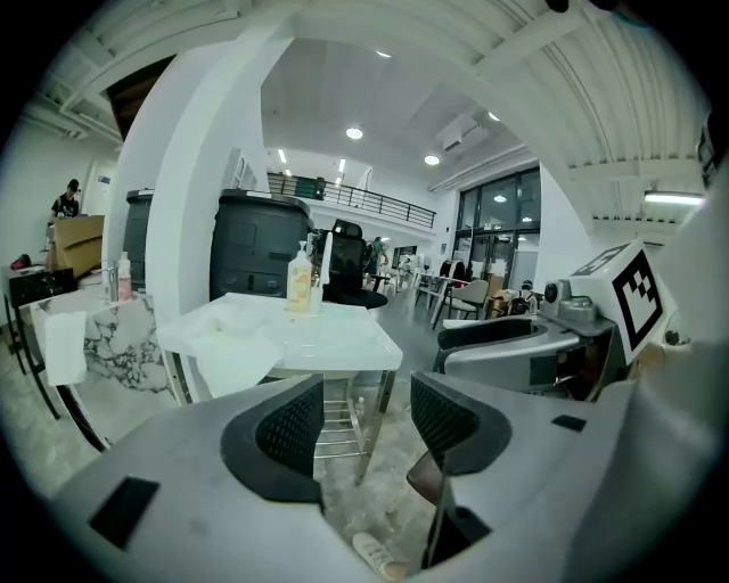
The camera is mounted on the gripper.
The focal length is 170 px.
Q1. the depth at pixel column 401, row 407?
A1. 109.7 cm

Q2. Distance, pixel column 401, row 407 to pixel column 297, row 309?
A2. 101.1 cm

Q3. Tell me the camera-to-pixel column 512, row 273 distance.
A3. 405.7 cm

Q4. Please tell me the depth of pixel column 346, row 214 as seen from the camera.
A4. 593.5 cm

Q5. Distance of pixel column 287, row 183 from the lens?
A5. 519.6 cm

